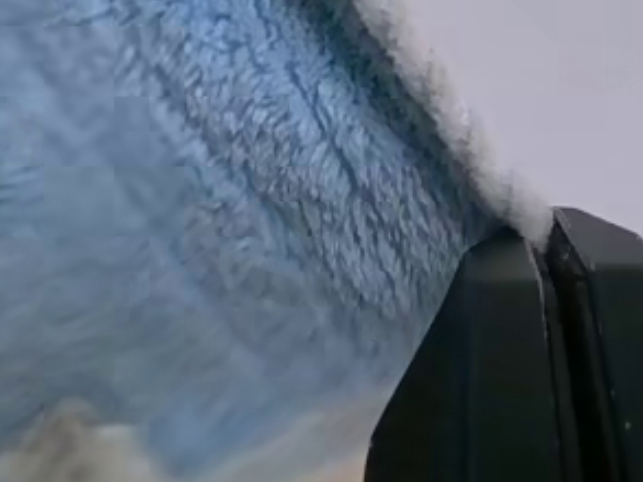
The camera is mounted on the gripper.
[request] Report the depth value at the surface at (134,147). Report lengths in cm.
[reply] Roughly 9.5 cm.
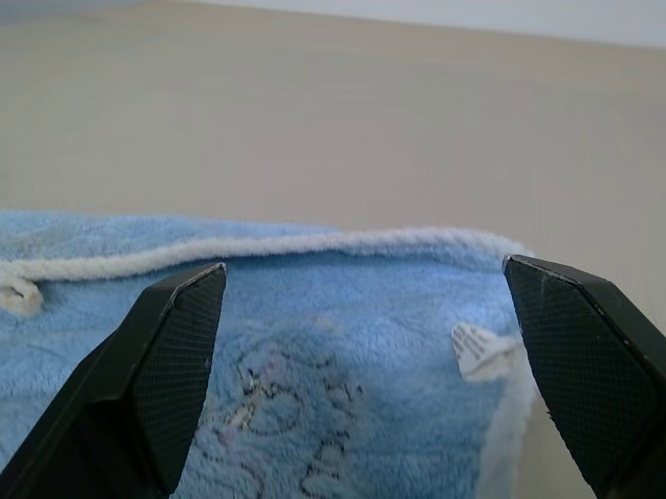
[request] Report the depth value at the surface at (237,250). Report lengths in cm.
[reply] Roughly 16.8 cm.
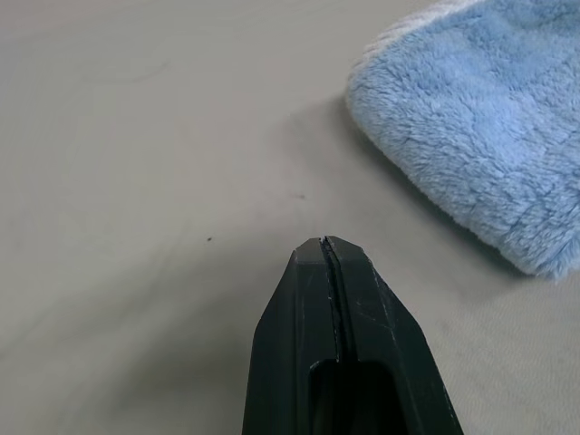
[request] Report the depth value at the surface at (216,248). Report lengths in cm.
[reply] Roughly 13.1 cm.
